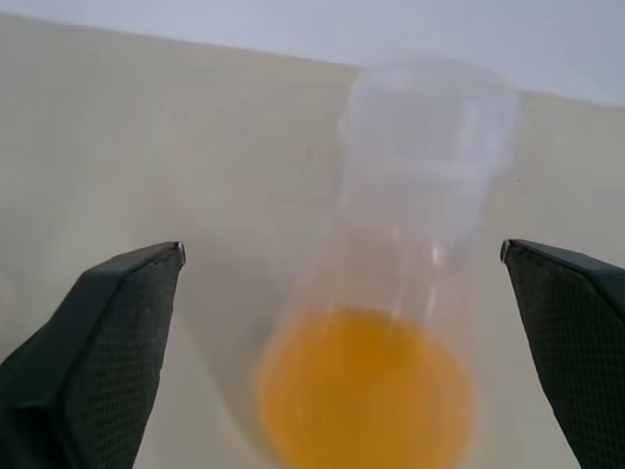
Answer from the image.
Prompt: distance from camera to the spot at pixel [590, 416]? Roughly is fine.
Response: About 72 mm.

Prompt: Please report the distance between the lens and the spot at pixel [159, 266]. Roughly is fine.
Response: About 87 mm.

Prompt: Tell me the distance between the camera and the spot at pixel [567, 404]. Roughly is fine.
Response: About 78 mm.

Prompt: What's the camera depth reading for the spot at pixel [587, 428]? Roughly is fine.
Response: About 72 mm.

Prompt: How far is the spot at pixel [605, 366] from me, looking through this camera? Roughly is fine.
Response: About 69 mm.

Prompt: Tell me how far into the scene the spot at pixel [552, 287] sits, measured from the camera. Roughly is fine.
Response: About 80 mm.

